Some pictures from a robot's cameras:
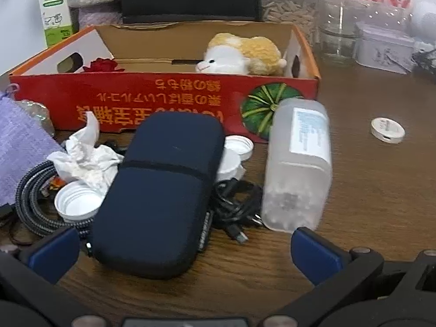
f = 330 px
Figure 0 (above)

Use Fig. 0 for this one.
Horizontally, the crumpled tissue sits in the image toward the left.
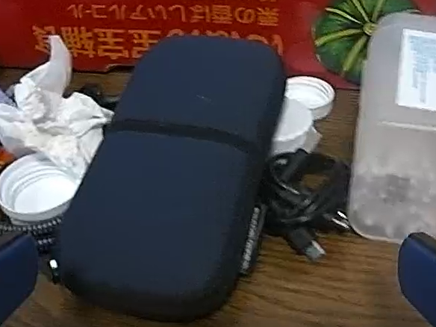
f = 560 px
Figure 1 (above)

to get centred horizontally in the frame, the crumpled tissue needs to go right.
